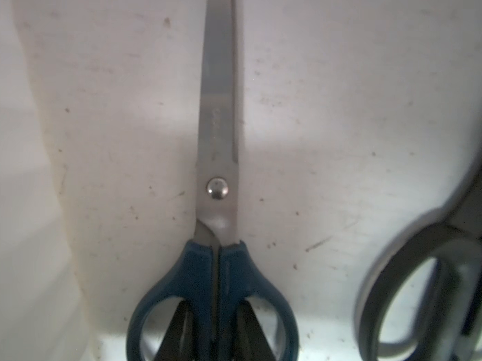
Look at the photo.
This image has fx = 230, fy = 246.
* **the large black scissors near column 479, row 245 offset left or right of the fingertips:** right 10cm
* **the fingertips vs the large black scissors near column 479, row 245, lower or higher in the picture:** lower
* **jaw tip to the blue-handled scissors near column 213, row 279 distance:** 2cm
